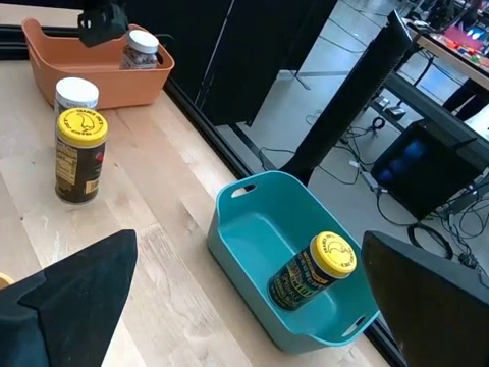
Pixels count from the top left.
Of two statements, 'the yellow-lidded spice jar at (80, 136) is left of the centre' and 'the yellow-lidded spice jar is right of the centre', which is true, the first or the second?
the first
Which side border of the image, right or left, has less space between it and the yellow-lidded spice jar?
left
